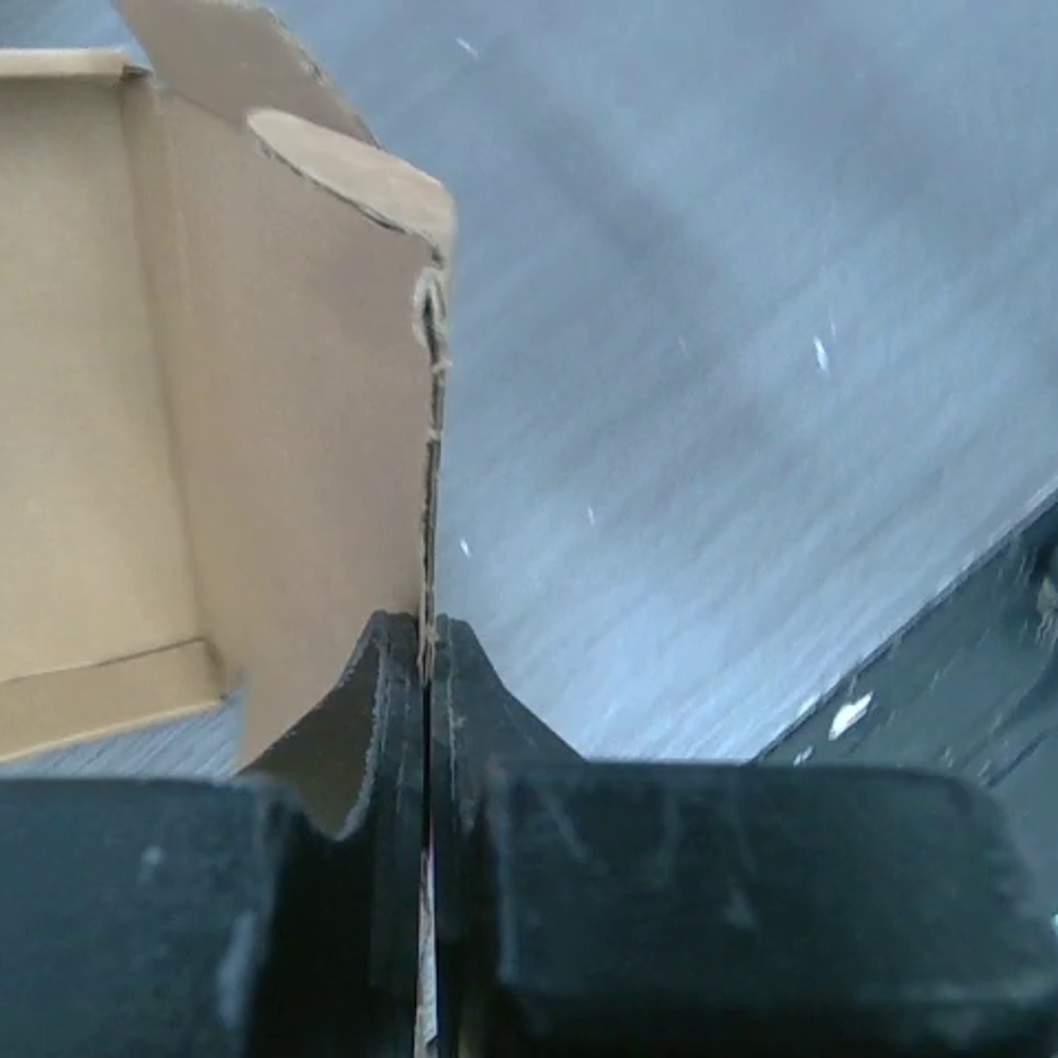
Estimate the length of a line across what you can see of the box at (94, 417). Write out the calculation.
Physical size ≈ 21.8 cm
Edges: (94, 51), (94, 735)
Size in the image = 735 - 51 = 684 px
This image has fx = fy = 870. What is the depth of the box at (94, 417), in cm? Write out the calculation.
Distance from the camera = focal length · physical size / size in the image = 870 · 21.8 / 684 = 27.7 cm
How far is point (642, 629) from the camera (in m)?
0.322
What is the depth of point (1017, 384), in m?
0.330
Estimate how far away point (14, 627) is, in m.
0.308
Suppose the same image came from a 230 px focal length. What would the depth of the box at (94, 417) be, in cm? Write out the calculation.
Distance from the camera = focal length · physical size / size in the image = 230 · 21.8 / 684 = 7.3 cm
